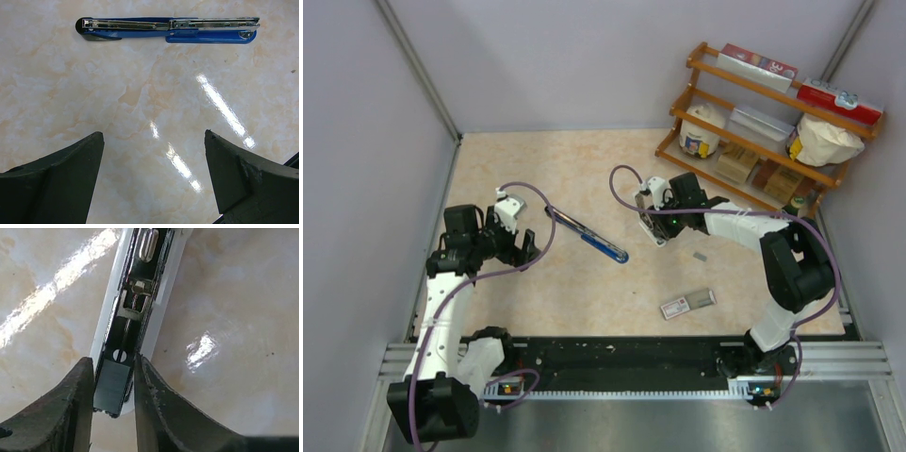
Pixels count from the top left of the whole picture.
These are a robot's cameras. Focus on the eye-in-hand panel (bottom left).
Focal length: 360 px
**Question:** Estimate how much forward motion is left before the fingertips come level with the white stapler at (x=170, y=231). Answer in m. Roughly is fine. Number only.
**Answer:** 0.03

**Question:** Relative to where the hand is now, is the white stapler at (x=170, y=231) left or right?
**Answer:** right

